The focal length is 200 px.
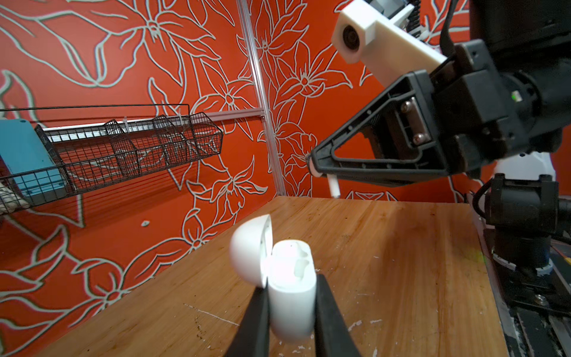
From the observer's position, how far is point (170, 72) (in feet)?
2.09

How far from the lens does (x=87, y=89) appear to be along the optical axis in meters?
0.48

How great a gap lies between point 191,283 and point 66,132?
16.74 inches

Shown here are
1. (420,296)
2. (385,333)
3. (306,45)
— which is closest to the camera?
(385,333)

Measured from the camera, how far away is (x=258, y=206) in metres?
0.93

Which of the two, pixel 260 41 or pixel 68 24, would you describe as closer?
pixel 68 24

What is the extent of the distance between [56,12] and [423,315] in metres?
0.92

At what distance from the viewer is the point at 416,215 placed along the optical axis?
1.842 feet

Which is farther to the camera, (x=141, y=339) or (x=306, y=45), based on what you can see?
(x=306, y=45)

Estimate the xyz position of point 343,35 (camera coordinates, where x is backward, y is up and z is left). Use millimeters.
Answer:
(-167, 106, -45)

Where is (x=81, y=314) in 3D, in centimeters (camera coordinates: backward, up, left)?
(-47.2, -31.5, 49.2)

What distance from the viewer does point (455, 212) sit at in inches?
21.11

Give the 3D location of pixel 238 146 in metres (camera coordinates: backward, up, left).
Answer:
(-0.858, 0.101, 0.219)

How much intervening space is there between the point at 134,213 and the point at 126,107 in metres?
0.27

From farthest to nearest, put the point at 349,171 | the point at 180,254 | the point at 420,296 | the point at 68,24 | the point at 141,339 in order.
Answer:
the point at 180,254 → the point at 68,24 → the point at 141,339 → the point at 420,296 → the point at 349,171

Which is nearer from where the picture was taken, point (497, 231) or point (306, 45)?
point (497, 231)

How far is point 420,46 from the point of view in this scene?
0.14 metres

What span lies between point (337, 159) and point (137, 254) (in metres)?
0.67

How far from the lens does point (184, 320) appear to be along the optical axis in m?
0.39

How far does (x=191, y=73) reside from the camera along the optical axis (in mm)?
693

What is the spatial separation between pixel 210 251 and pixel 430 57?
66.6 cm

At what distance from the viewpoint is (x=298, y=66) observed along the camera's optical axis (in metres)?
0.82

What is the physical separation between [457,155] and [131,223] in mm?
709
